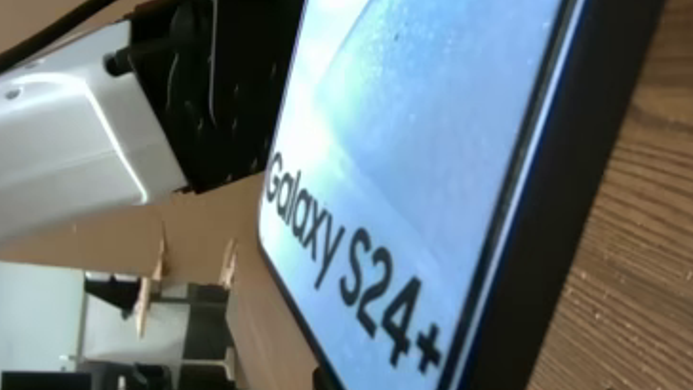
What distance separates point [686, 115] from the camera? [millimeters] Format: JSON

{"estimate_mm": 235}

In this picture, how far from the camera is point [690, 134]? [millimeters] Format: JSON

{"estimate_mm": 233}

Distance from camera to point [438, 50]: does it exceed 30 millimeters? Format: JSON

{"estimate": true}

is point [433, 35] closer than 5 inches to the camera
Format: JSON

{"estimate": true}

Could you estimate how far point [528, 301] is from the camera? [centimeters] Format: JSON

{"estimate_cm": 4.9}

